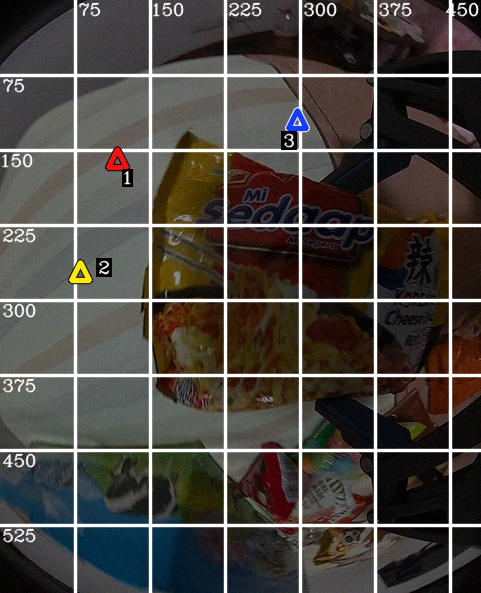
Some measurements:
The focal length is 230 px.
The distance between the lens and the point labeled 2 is 92 mm.
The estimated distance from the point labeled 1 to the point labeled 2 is 59 mm.
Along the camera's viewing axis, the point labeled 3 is 86 mm out.
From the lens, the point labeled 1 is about 82 mm away.
